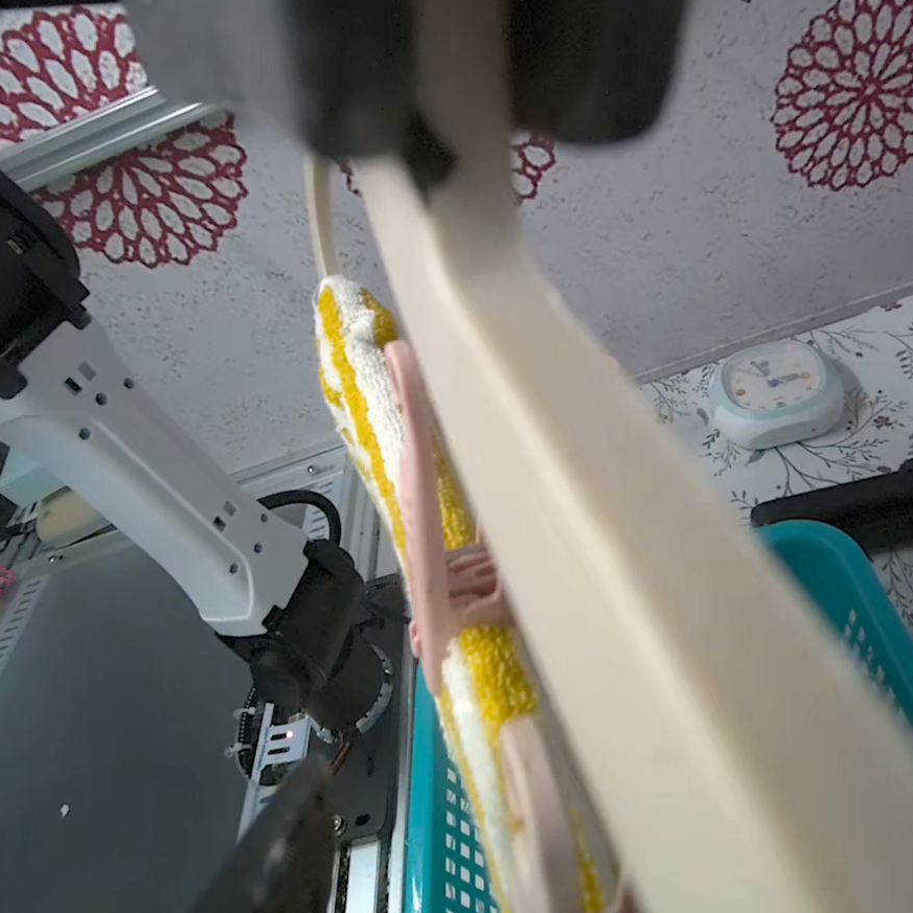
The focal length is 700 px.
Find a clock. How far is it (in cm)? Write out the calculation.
Position in the image: (772, 392)
Edges: (709, 408), (839, 378)
Apparent size = sqrt((839 - 709)^2 + (408 - 378)^2) = 133 px
Physical size: about 10.7 cm
Distance from the camera = focal length * physical size / apparent size = 700 * 10.7 / 133 = 56.3 cm
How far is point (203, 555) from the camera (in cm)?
40.2
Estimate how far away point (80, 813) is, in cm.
56.9
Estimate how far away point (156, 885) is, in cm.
50.4
